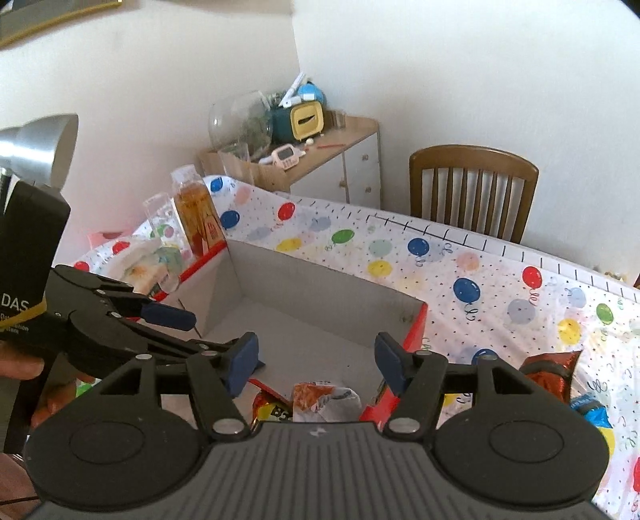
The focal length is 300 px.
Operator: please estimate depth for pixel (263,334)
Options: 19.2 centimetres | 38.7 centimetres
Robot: 38.7 centimetres
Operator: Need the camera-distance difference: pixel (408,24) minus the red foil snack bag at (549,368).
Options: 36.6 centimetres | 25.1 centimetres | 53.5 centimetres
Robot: 53.5 centimetres
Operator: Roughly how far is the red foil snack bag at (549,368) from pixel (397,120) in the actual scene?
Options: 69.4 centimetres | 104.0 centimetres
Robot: 104.0 centimetres
